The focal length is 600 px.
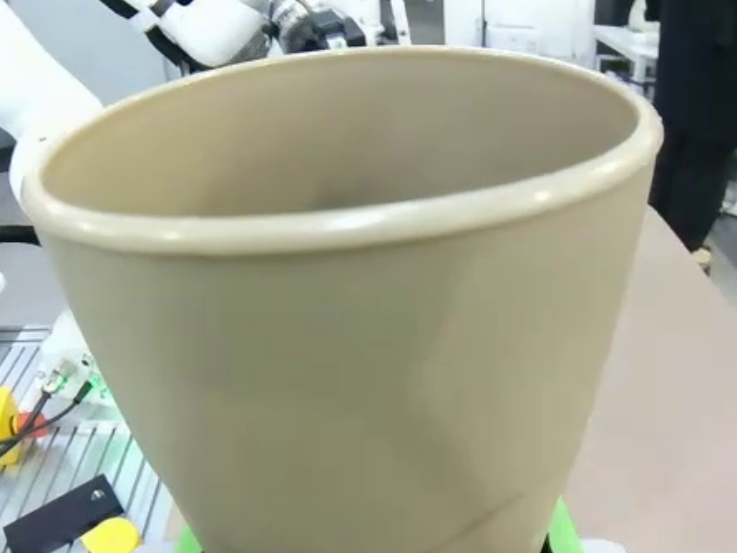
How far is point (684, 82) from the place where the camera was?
180.9 cm

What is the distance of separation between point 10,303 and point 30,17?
89.89 inches

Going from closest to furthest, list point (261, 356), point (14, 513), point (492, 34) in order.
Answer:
point (261, 356), point (14, 513), point (492, 34)

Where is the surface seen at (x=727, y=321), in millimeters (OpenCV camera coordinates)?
(410, 45, 604)

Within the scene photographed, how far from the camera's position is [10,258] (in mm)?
2732

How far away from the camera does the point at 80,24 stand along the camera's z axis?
348.4cm

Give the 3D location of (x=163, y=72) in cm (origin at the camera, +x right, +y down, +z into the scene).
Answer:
(-135.8, -137.7, 371.9)

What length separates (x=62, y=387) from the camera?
2.349ft

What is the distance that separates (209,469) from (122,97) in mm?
4257

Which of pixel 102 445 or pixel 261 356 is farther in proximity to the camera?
pixel 102 445

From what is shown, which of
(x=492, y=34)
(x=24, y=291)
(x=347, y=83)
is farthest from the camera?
(x=492, y=34)

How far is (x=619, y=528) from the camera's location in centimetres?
40.3

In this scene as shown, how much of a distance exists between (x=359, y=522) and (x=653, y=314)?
0.635 metres

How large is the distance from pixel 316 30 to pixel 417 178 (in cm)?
55.9

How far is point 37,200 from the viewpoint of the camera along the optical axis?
0.209 feet

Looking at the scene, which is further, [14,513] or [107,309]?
[14,513]

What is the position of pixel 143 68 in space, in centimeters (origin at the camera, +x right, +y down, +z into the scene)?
(-149.7, -140.8, 369.8)

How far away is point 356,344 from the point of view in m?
0.057

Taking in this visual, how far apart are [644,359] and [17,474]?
764 millimetres

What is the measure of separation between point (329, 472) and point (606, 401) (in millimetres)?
514

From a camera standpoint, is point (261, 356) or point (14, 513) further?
point (14, 513)

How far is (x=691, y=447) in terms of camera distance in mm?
462

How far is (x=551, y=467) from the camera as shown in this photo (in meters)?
0.079
